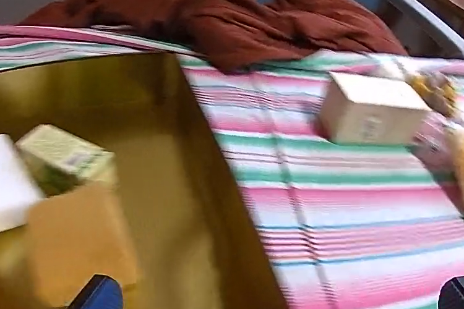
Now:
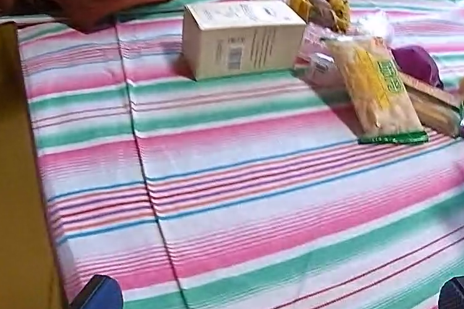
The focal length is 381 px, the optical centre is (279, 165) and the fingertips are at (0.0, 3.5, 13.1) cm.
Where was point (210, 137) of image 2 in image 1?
[352, 197]
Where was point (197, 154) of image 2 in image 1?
[343, 211]
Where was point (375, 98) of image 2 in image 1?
out of view
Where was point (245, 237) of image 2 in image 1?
[386, 285]
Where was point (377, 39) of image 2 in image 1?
out of view
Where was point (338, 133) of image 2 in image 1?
[446, 208]
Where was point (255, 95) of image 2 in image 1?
[383, 165]
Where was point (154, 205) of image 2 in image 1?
[313, 249]
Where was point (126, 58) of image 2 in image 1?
[271, 109]
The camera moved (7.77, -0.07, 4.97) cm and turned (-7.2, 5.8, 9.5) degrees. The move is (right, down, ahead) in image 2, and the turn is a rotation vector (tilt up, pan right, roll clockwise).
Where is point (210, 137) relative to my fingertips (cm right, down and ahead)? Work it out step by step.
Same point in image 1: (352, 197)
Lens distortion: small
Without the rotation = (352, 197) rotated by (7.2, -5.8, -9.5) degrees = (313, 140)
Disparity in x = 313 − 210 = 103 px
Pixels from centre = 313 − 279 = 34 px
Depth = (focal length × move right − pixels from centre × move ahead) / disparity = (381 × 7.77 − 34 × 4.97) / 103 = (2960.37 − 168.98) / 103 = 2791.39 / 103 = 27.1 cm
Right of the camera = (x − centre x) × depth / focal length = (210 − 279) × 27.1 / 381 = -4.9 cm
Down from the camera = (y − centre y) × depth / focal length = (137 − 165) × 27.1 / 381 = -2.0 cm
Offset = (right, down, depth) − fingertips = (-4.9, -2.0, 27.1) − (0.0, 3.5, 13.1) = (-4.9, -5.5, 14.0) cm
Between the fingers? no
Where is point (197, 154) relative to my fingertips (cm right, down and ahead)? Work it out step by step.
Same point in image 1: (343, 211)
Lens distortion: small
Without the rotation = (343, 211) rotated by (7.2, -5.8, -9.5) degrees = (306, 155)
Disparity in x = 306 − 197 = 109 px
Pixels from centre = 306 − 279 = 27 px
Depth = (focal length × move right − pixels from centre × move ahead) / disparity = (381 × 7.77 − 27 × 4.97) / 109 = (2960.37 − 134.19) / 109 = 2826.18 / 109 = 25.9 cm
Right of the camera = (x − centre x) × depth / focal length = (197 − 279) × 25.9 / 381 = -5.6 cm
Down from the camera = (y − centre y) × depth / focal length = (154 − 165) × 25.9 / 381 = -0.7 cm
Offset = (right, down, depth) − fingertips = (-5.6, -0.7, 25.9) − (0.0, 3.5, 13.1) = (-5.6, -4.2, 12.8) cm
Between the fingers? no
